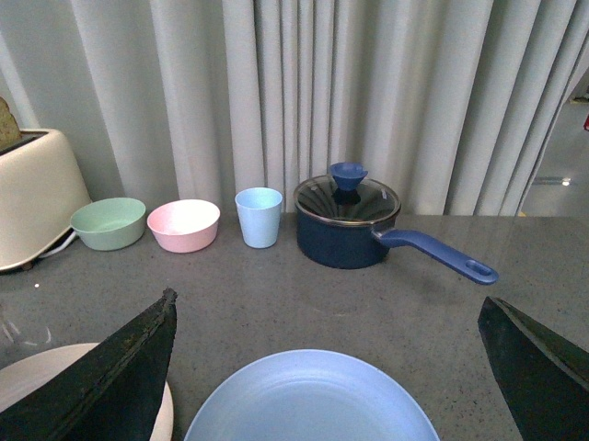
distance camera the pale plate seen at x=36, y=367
about 379 mm
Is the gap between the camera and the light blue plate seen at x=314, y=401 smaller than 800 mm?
yes
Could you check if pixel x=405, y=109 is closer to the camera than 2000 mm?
yes
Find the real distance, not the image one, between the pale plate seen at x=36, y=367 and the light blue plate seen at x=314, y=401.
about 291 mm
